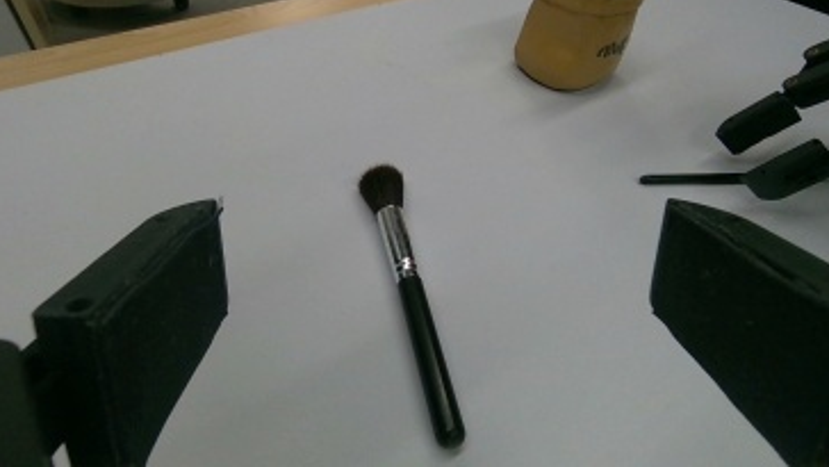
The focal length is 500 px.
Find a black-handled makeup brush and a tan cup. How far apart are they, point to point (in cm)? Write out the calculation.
Black-handled makeup brush: at (381, 181), depth ≈ 27.3 cm
Tan cup: at (572, 39), depth ≈ 34.4 cm
Gap across the image ≈ 16.6 cm
Depth gap = 34.4 − 27.3 = 7.1 cm
Distance = √(gap across the image² + depth gap²) = √(16.6² + 7.1²) = 18.1 cm
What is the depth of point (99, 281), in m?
0.066
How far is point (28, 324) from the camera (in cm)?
21.6
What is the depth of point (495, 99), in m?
0.361
